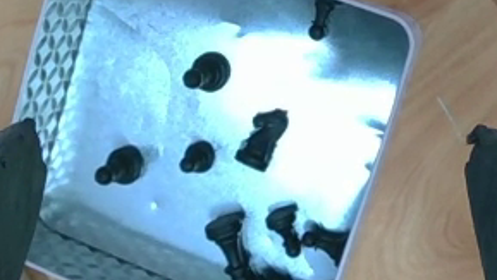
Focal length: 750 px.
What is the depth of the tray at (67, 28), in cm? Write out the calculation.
True size ~ 18.2 cm
Edges: (22, 92), (369, 203)
Size in the image = sqrt((369 - 22)**2 + (203 - 92)**2) = 364 px
Distance = focal length * true size / size in the image = 750 * 18.2 / 364 = 37.5 cm
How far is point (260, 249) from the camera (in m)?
0.382
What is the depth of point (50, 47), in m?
0.375
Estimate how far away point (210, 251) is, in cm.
38.9
